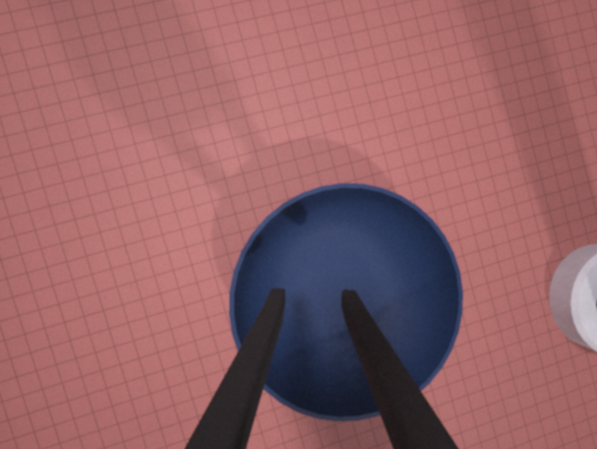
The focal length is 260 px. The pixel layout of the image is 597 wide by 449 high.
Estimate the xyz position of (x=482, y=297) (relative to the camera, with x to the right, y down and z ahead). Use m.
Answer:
(0.155, 0.062, 0.222)

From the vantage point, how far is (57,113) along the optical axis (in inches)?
7.64

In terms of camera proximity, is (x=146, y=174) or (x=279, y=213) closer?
(x=279, y=213)

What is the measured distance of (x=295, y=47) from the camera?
206 mm

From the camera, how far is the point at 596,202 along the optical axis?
0.751ft

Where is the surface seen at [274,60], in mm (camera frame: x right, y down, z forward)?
(-19, -129, 205)

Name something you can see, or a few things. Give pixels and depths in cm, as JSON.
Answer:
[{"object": "bowl", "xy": [331, 260], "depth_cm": 20.8}]

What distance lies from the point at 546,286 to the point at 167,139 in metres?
0.335

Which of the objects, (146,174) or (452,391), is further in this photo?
(452,391)

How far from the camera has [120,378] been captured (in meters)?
0.202

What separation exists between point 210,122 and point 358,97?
118 mm

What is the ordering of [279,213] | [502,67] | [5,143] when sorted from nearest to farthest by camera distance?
1. [279,213]
2. [5,143]
3. [502,67]

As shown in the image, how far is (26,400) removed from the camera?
0.646ft

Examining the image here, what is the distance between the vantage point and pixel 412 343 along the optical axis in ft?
0.637

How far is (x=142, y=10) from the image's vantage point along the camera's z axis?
0.646 ft

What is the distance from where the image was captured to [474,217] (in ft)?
0.723

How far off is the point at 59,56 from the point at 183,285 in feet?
0.628

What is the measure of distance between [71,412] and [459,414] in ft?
1.004
